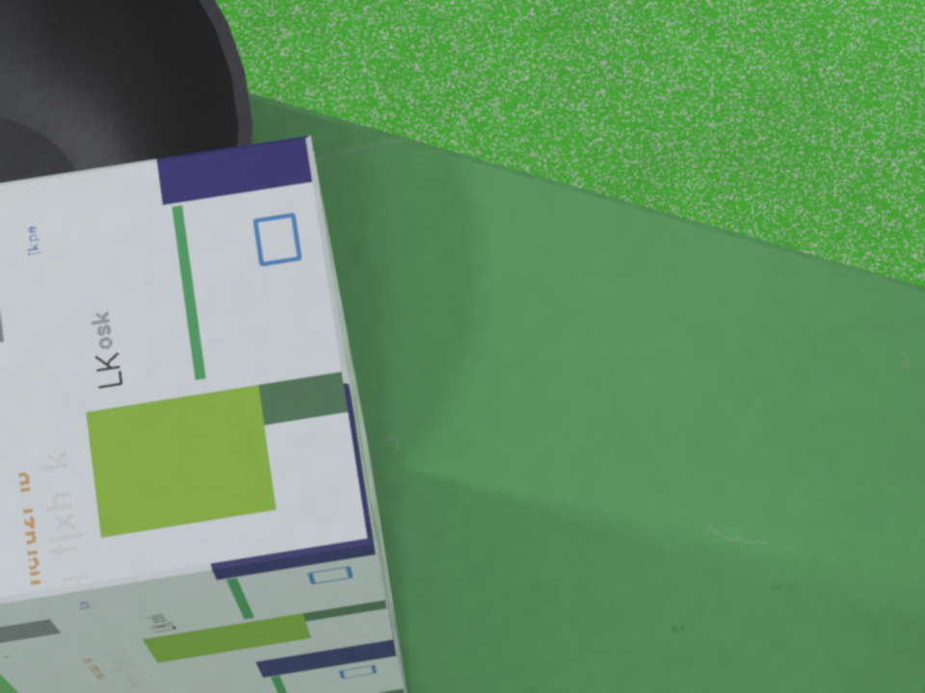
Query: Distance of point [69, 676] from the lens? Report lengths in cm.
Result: 43 cm
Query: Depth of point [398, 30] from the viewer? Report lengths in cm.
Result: 149 cm
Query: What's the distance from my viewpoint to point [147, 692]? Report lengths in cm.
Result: 46 cm
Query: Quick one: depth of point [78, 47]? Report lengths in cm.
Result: 60 cm
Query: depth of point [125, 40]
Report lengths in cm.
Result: 59 cm
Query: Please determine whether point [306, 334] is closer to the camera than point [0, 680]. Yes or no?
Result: yes
